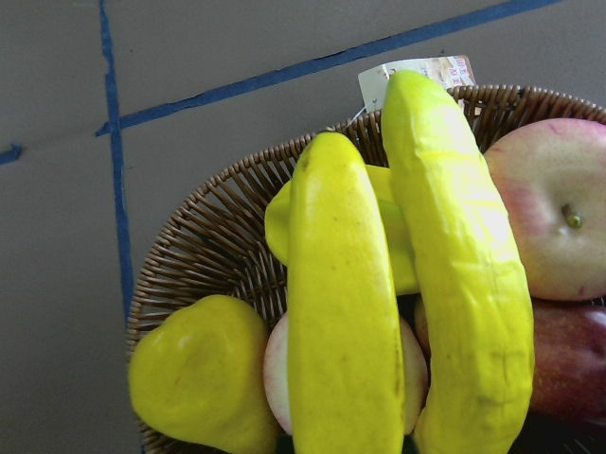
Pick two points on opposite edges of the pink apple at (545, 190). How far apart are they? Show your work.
Real size: about 7.8 cm
Opposite edges: (545, 120), (545, 298)
Apparent size = 298 - 120 = 178 px
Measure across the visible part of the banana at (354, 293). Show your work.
Real size: about 3.3 cm
Opposite edges: (288, 293), (394, 293)
Apparent size = 394 - 288 = 106 px
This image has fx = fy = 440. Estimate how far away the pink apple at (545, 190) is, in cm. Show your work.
Distance from the camera = focal length * real size / apparent size = 440 * 7.8 / 178 = 19.3 cm
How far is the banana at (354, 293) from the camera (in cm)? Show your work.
Distance from the camera = focal length * real size / apparent size = 440 * 3.3 / 106 = 13.7 cm
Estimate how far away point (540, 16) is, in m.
0.277
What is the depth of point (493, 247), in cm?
16.5
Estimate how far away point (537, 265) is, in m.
0.184
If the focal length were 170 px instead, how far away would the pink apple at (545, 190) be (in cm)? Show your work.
Distance from the camera = focal length * real size / apparent size = 170 * 7.8 / 178 = 7.4 cm
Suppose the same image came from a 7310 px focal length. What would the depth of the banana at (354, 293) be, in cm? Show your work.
Distance from the camera = focal length * real size / apparent size = 7310 * 3.3 / 106 = 227.6 cm
